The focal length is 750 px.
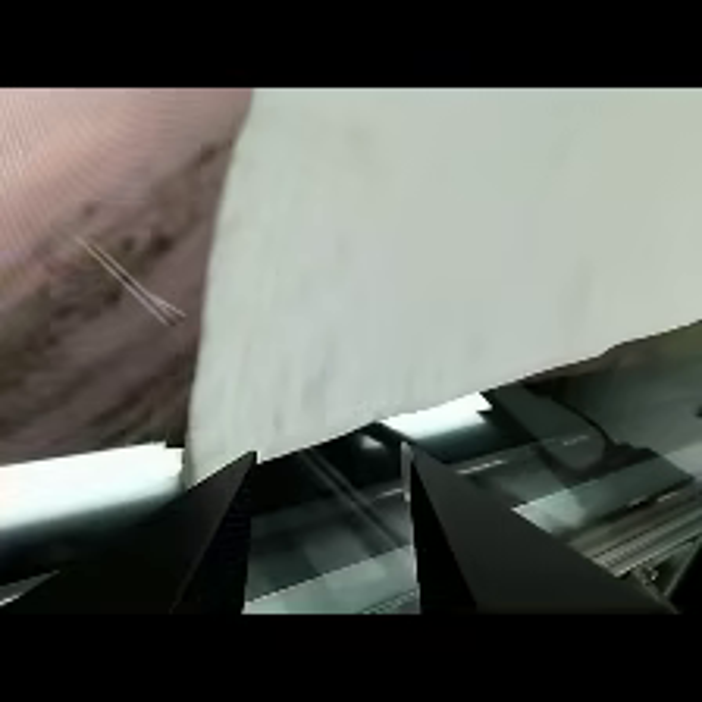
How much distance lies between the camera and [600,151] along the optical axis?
34.4 centimetres

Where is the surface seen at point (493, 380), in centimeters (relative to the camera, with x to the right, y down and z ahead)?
(8.5, 0.9, 38.6)

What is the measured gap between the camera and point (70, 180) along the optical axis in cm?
21.2

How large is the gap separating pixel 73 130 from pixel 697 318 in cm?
41.3

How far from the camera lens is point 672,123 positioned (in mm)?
366

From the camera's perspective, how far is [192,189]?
0.777 feet

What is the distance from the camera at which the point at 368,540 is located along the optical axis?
39.3cm

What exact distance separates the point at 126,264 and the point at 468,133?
143 mm

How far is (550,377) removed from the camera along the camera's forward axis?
0.416 metres

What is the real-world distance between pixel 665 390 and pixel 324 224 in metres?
0.338

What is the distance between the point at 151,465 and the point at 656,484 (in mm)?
437

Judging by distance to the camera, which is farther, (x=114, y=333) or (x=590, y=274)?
(x=590, y=274)

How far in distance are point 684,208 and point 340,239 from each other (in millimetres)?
229

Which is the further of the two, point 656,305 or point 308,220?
point 656,305

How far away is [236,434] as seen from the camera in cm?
30.2

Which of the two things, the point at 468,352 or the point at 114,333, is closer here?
the point at 114,333

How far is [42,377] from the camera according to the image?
0.786ft

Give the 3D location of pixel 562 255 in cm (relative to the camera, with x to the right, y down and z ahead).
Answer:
(11.4, -5.3, 36.6)

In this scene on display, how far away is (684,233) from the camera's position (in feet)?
1.377

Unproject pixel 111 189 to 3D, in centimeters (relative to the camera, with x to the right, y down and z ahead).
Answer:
(-6.3, -5.1, 22.1)

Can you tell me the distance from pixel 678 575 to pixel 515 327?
399 millimetres
